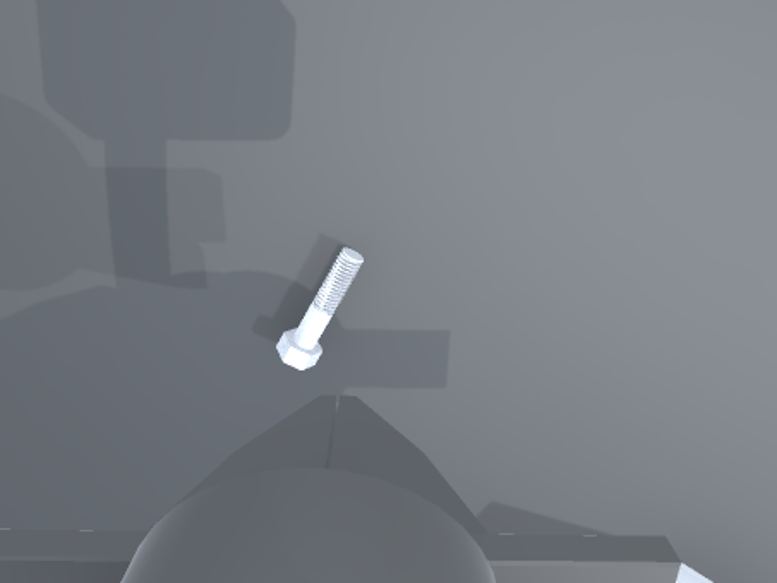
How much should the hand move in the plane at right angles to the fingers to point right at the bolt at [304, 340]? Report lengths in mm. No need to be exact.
left 14 mm, up 1 mm
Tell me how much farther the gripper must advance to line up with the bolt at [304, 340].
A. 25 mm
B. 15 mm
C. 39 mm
C.
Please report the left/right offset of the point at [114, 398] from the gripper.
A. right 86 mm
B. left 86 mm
B.
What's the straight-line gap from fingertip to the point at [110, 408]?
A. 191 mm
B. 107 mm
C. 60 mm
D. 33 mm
B.
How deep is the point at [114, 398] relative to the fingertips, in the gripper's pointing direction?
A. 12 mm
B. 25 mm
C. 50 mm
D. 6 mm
C.
